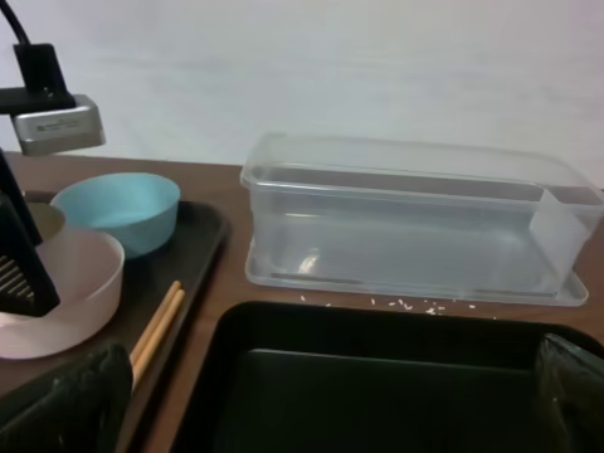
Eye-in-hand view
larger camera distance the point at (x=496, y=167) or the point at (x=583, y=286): The point at (x=496, y=167).
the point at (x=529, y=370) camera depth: 0.301 m.
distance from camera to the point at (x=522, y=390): 0.286 m.
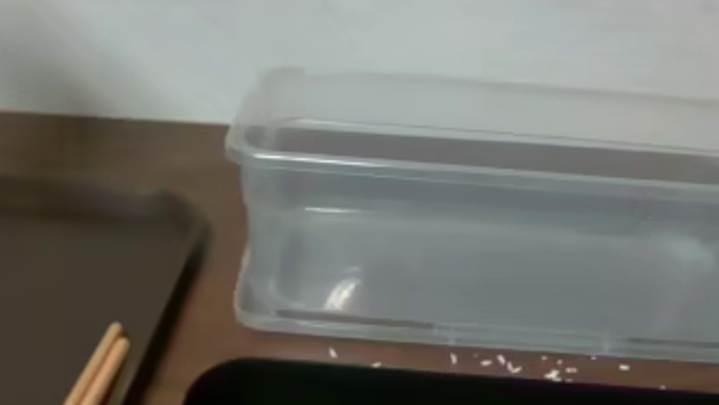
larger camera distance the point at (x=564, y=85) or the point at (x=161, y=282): The point at (x=564, y=85).
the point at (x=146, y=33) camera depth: 0.591 m.
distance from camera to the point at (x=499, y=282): 0.426 m.
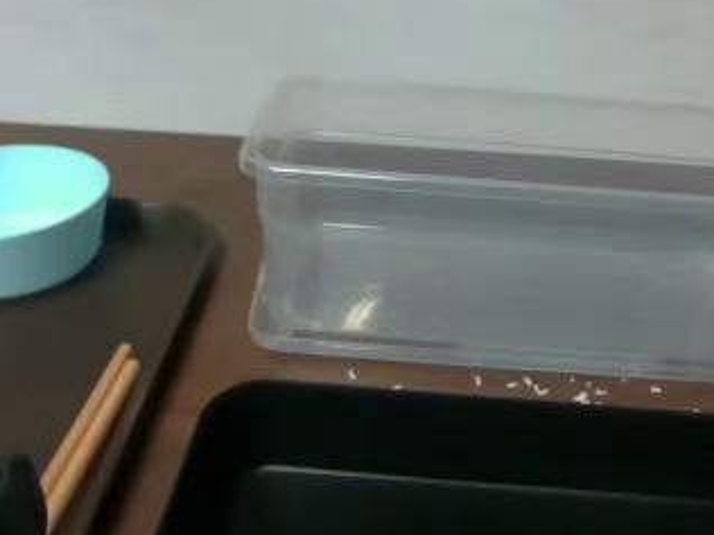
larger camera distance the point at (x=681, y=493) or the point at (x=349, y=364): The point at (x=349, y=364).
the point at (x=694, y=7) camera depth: 0.541 m.
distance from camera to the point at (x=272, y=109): 0.393 m.
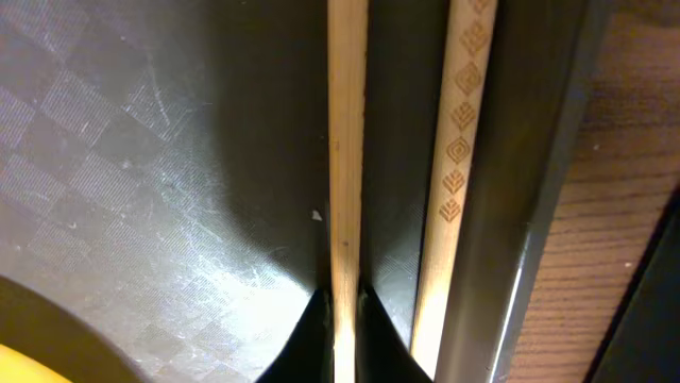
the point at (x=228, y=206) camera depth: 0.087 m.
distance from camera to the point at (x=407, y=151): 0.081 m.
